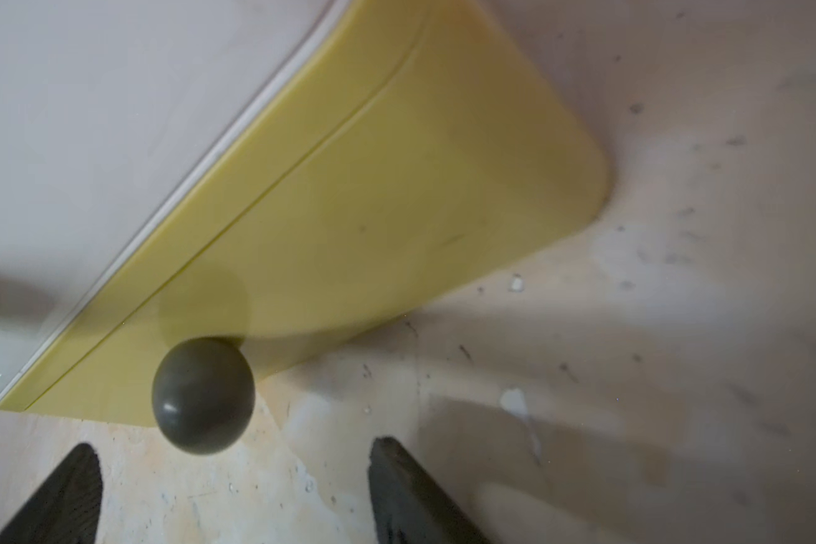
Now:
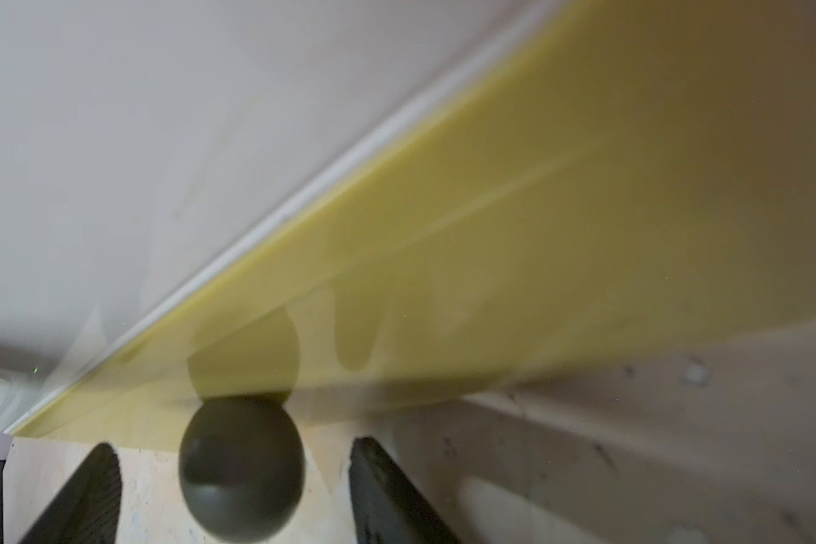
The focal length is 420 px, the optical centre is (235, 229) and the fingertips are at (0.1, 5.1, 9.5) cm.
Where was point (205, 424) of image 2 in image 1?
[171, 361]
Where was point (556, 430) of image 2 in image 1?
[436, 342]
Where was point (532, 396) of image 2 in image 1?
[422, 321]
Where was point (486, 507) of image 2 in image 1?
[392, 408]
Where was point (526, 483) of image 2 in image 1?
[417, 384]
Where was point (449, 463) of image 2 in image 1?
[367, 383]
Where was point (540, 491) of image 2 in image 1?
[425, 387]
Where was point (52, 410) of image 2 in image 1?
[45, 368]
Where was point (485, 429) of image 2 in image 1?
[391, 352]
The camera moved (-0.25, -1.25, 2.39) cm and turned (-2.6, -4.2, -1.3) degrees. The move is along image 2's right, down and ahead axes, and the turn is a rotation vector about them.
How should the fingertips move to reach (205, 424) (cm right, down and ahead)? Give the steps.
Match in image 1: (171, 361)
Lens distortion: small
Corrected for the turn = (171, 361) rotated by (2.6, 4.2, 1.3) degrees = (200, 338)
Parallax in y = 338 - 424 = -86 px
Pixels from centre = 338 - 229 = 109 px
Depth = (focal length · move down - pixels from centre · move ahead) / parallax = (420 · (-1.25) - 109 · 2.39) / (-86) = (-525 - 260.51) / (-86) = -785.51 / (-86) = 9.1 cm
Right of the camera ≈ -0.6 cm
Down from the camera ≈ 4.0 cm
From the fingertips = (right, down, depth) - fingertips = (-0.6, 4.0, 9.1) - (0.1, 5.1, 9.5) = (-0.7, -1.1, -0.4) cm
Between the fingers? maybe
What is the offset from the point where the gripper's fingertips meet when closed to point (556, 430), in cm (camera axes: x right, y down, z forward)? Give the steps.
Match in image 1: (436, 342)
Lens distortion: small
Corrected for the turn = (436, 342) rotated by (2.6, 4.2, 1.3) degrees = (470, 331)
Parallax in y = 331 - 430 = -99 px
Pixels from centre = 331 - 229 = 102 px
Depth = (focal length · move down - pixels from centre · move ahead) / parallax = (420 · (-1.25) - 102 · 2.39) / (-99) = (-525 - 243.78) / (-99) = -768.78 / (-99) = 7.8 cm
Right of the camera ≈ 6.0 cm
Down from the camera ≈ 3.5 cm
From the fingertips = (right, down, depth) - fingertips = (6.0, 3.5, 7.8) - (0.1, 5.1, 9.5) = (5.9, -1.6, -1.7) cm
Between the fingers? no
